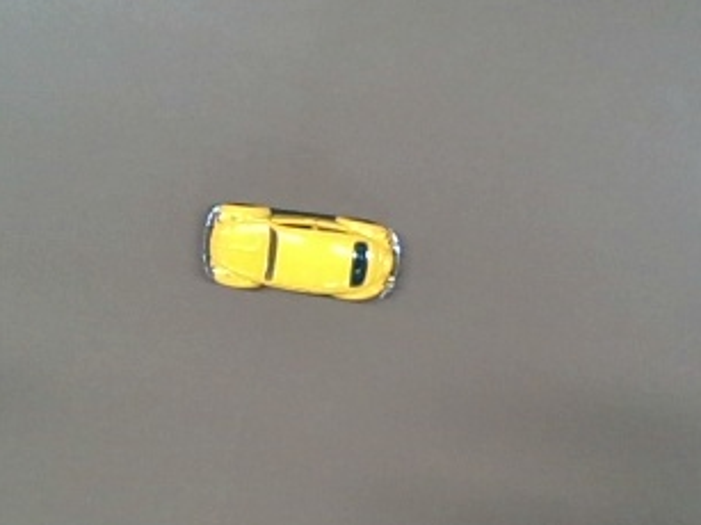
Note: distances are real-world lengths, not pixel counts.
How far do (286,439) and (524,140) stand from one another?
231 millimetres

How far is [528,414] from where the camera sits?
0.542 meters

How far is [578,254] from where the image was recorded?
527 millimetres

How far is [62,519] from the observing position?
1.827 feet

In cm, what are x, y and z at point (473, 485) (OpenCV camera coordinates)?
(7.8, 14.0, 54.9)

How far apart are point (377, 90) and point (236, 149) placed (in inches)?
3.52

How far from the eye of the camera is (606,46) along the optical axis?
1.673 ft

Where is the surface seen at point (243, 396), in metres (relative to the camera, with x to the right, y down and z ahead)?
(-0.066, 0.083, 0.543)

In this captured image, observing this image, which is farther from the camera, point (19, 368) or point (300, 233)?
point (19, 368)

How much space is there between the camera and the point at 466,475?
54.8 centimetres

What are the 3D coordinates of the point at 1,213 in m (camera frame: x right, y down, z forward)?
(-0.208, -0.029, 0.529)

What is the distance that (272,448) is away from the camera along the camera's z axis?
0.548 m

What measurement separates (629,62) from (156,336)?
322mm

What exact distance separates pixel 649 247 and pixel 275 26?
255 mm

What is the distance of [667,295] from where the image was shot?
0.530m

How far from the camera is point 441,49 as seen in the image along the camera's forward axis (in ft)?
1.679

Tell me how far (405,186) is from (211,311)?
0.139 meters

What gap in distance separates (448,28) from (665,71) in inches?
5.03

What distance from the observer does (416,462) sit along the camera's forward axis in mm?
548

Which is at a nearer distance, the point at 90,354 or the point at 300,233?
the point at 300,233
